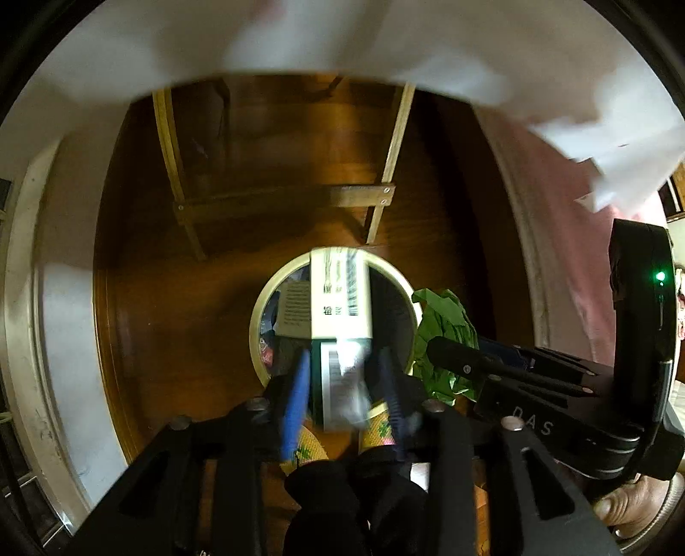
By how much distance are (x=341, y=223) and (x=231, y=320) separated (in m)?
0.34

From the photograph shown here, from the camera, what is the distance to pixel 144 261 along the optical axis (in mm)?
510

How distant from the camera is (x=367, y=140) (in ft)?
2.27

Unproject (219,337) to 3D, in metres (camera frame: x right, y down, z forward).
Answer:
(-0.269, 0.107, 0.533)

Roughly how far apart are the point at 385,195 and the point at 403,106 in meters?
0.19

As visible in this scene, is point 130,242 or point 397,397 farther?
point 130,242

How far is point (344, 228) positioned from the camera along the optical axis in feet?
2.04

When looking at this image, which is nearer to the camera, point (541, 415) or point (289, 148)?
point (541, 415)

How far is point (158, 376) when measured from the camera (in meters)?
0.49

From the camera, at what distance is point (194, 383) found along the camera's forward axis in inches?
19.99

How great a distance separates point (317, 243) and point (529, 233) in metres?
0.46

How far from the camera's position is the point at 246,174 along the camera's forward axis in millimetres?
606

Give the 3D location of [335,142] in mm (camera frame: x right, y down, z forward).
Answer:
(-18, -419, 668)

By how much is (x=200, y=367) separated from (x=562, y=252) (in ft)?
2.48

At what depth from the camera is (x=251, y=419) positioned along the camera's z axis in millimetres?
70

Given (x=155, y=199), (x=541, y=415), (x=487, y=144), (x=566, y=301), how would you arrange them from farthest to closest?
(x=155, y=199), (x=487, y=144), (x=566, y=301), (x=541, y=415)

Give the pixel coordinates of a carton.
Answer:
(340,300)

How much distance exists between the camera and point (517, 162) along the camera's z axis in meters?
0.38
